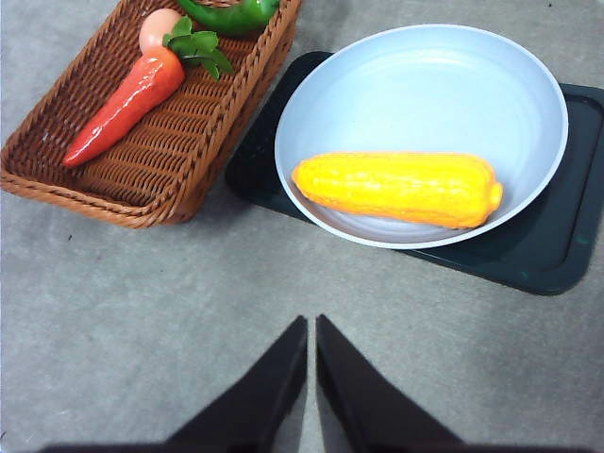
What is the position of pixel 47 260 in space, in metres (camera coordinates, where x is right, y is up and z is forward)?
(-0.227, -0.030, 0.370)

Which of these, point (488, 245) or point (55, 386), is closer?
point (488, 245)

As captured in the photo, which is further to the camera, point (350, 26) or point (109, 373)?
point (350, 26)

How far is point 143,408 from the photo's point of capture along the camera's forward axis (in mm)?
285

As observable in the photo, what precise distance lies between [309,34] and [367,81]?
10.9 cm

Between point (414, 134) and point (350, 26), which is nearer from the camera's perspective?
point (414, 134)

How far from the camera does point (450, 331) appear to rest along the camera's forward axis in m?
0.26

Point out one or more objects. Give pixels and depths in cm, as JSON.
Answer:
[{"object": "corn", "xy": [396, 189], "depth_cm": 26.4}, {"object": "plate", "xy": [425, 66], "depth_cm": 34.7}]

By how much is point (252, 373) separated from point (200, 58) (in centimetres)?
36.6

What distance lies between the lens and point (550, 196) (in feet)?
0.92

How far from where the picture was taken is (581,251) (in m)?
0.26

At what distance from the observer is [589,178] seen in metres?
0.28

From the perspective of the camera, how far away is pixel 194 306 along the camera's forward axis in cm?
31.1

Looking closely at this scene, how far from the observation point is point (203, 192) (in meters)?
0.33

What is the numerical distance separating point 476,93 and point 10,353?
1.353ft

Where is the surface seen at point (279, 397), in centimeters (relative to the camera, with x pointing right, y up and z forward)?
(-0.5, -3.1, 7.7)

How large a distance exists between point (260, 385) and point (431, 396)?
0.19 meters

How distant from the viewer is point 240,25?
0.39m
